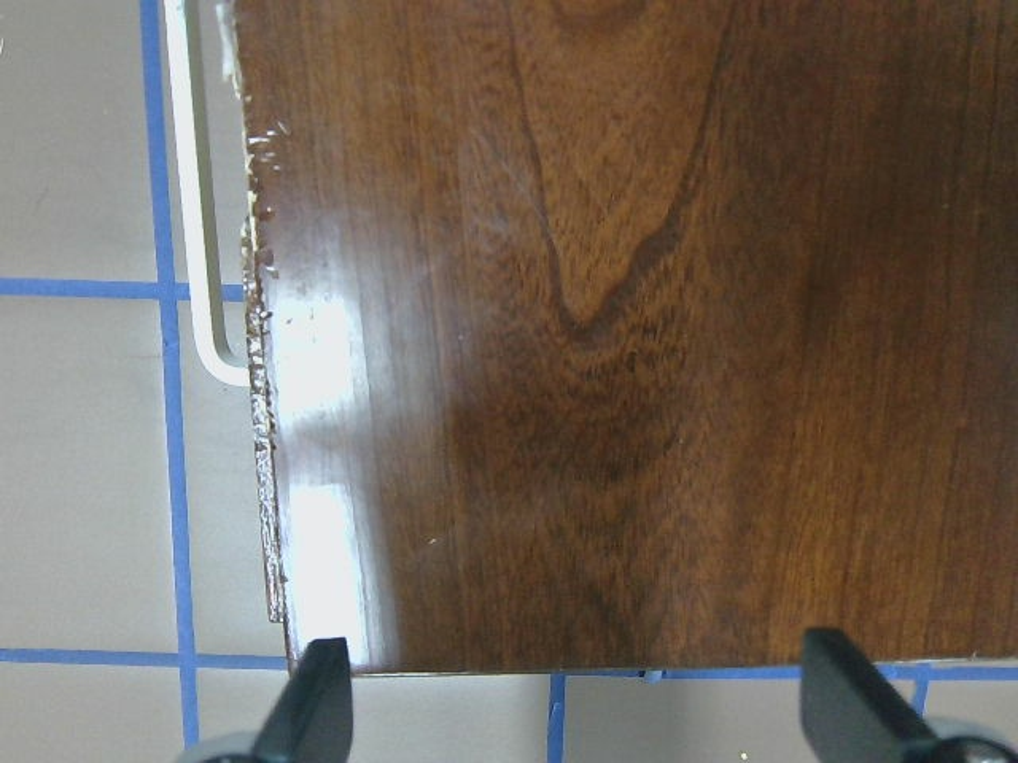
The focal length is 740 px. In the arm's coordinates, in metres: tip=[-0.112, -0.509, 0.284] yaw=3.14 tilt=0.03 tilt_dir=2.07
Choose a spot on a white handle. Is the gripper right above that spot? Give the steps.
White handle: at (199, 253)
Going straight down, the gripper lands at: (549, 526)
Error right in the picture ~ -0.126 m
Error up in the picture ~ 0.092 m
Picture right, in the arm's axes = (cos(yaw), sin(yaw)) = (cos(3.14), sin(3.14)) = (-1.000, 0.002)
Picture up, in the arm's axes = (-sin(yaw), cos(yaw)) = (-0.002, -1.000)
Move = error right * picture right + error up * picture up = -0.126 * (-1.000, 0.002) + 0.092 * (-0.002, -1.000) = (0.126, -0.092) m
Target = tip + move = (-0.112, -0.509) + (0.126, -0.092) = (0.014, -0.601) m
Length of the move = sqrt(0.126**2 + (-0.092)**2) = 0.156 m
Lined up (within 0.02 m)? 0.156 >= 0.02, so no
